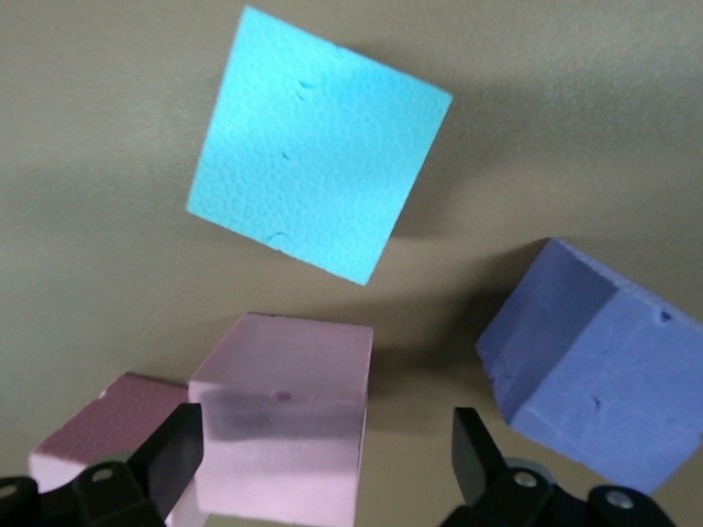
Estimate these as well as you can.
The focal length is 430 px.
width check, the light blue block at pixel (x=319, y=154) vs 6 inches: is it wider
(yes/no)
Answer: No
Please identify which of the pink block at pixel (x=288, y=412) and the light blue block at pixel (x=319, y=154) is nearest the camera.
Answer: The light blue block
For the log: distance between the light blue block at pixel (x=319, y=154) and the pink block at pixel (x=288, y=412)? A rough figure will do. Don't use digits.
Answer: Three inches
